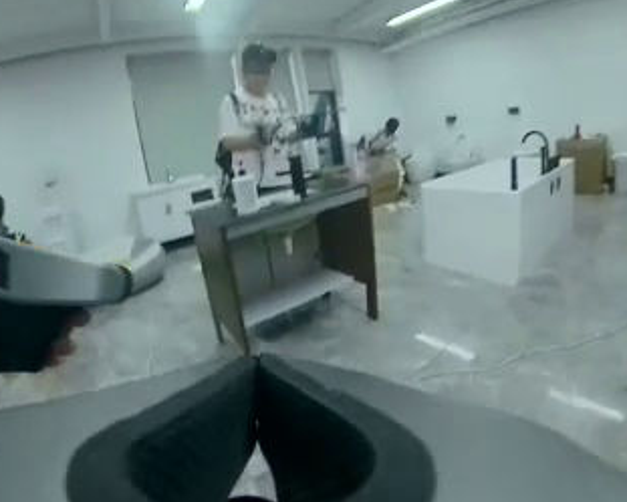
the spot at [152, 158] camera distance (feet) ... 11
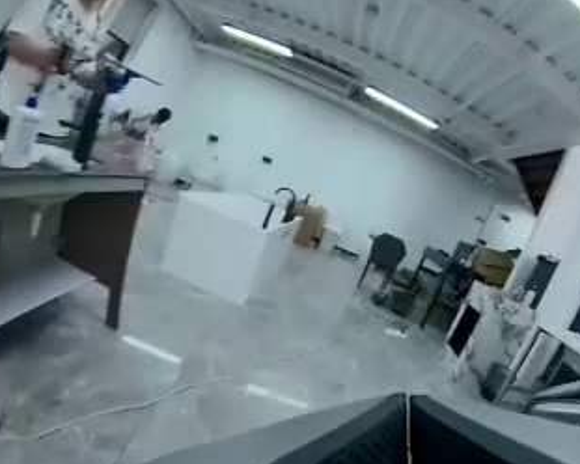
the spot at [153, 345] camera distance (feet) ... 4
